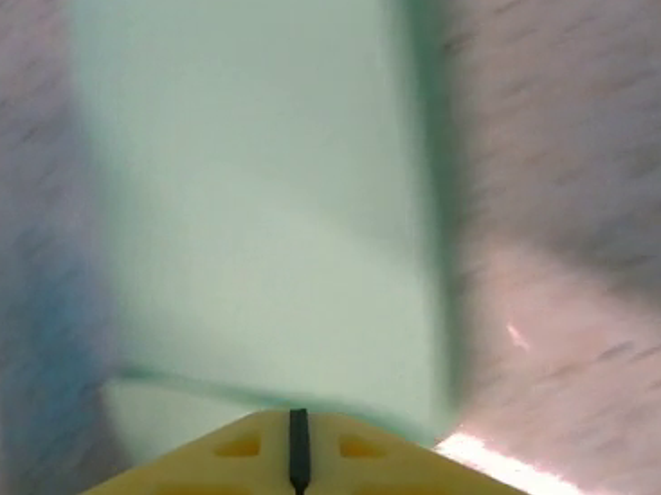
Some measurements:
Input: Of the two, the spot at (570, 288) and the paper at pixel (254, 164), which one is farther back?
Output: The paper at pixel (254, 164)
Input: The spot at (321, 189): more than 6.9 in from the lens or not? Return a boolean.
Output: False
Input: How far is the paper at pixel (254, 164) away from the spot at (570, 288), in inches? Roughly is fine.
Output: 3 in
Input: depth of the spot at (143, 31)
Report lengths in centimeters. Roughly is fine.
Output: 16 cm
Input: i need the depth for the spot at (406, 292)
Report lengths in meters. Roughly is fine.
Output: 0.13 m
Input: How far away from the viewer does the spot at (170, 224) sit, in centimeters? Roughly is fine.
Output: 17 cm
